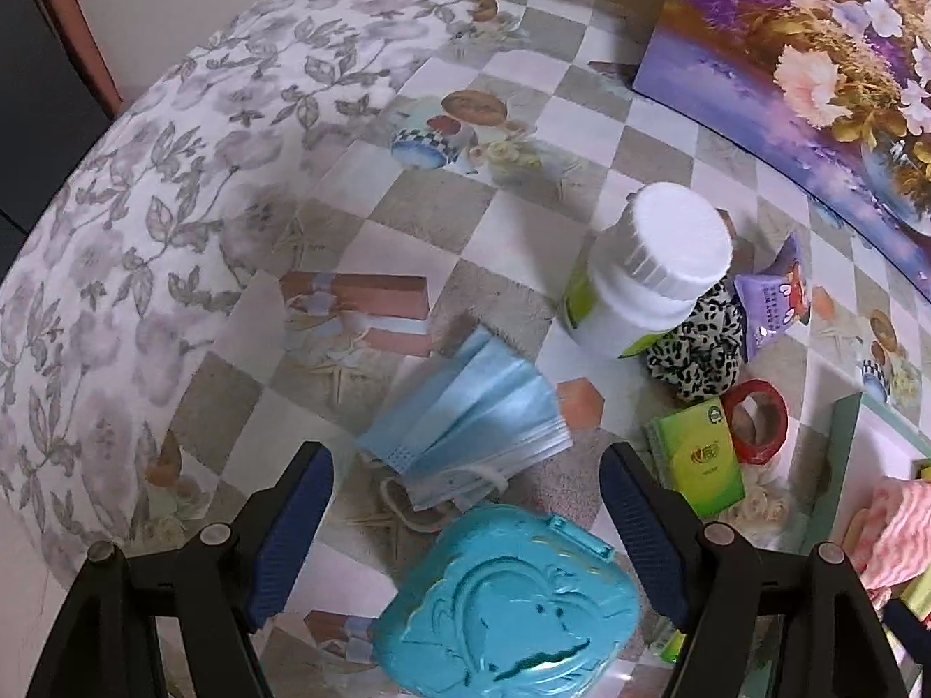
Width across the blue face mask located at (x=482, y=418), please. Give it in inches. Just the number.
3.4
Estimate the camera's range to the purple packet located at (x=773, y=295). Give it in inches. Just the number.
8.8
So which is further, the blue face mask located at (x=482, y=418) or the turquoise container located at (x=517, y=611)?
blue face mask
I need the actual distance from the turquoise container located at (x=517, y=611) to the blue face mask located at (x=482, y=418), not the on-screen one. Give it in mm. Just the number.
98
